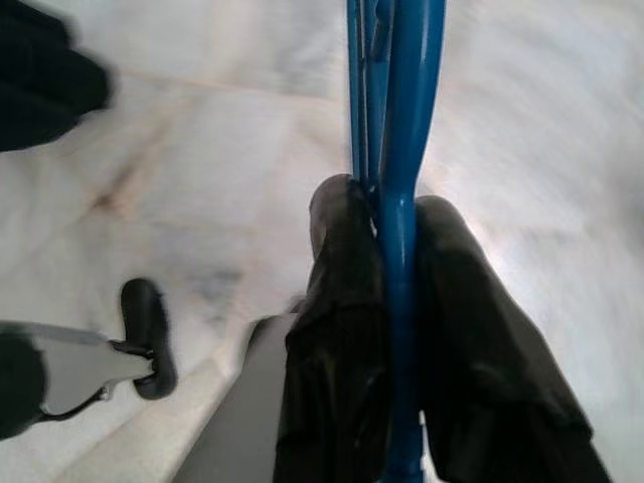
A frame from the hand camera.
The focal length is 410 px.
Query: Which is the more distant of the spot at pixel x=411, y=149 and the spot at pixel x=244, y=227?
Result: The spot at pixel x=244, y=227.
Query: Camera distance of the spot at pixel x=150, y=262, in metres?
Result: Roughly 0.646m.
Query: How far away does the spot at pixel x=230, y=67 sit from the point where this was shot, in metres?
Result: Roughly 0.667m.
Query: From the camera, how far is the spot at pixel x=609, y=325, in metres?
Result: Roughly 0.660m.
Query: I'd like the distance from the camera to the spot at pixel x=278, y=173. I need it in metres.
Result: Roughly 0.656m.
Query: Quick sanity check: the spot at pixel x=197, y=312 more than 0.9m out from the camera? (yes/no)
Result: No.
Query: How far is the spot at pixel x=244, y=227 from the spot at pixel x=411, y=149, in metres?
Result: Roughly 0.602m.
